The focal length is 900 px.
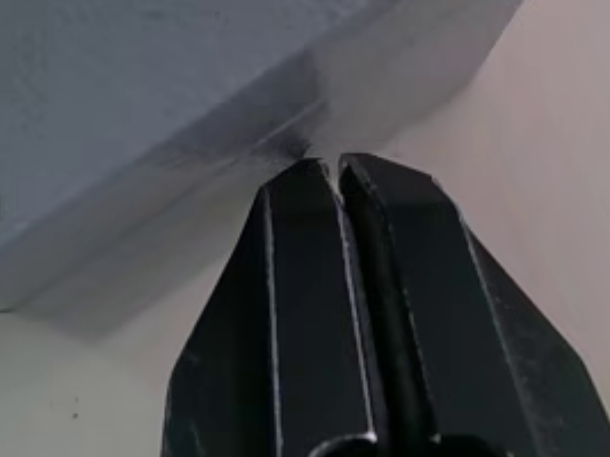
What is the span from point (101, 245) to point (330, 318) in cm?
3.6

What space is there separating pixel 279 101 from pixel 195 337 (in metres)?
0.026

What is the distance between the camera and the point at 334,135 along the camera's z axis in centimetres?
11.6

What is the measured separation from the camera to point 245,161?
100 millimetres

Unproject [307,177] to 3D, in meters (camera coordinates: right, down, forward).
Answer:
(0.000, -0.005, 0.092)

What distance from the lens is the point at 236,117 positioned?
0.275 ft

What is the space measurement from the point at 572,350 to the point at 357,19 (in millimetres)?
34

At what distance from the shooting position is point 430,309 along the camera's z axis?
70 mm

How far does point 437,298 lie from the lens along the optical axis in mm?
72

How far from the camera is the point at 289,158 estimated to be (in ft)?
0.363

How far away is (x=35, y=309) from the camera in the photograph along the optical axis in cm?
10.6

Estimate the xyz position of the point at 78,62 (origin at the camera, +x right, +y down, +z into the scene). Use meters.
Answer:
(-0.020, -0.015, 0.079)

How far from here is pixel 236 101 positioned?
0.262 feet

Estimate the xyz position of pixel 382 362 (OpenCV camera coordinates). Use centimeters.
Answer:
(0.6, 1.0, 7.0)

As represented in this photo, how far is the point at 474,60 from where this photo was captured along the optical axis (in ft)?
0.404
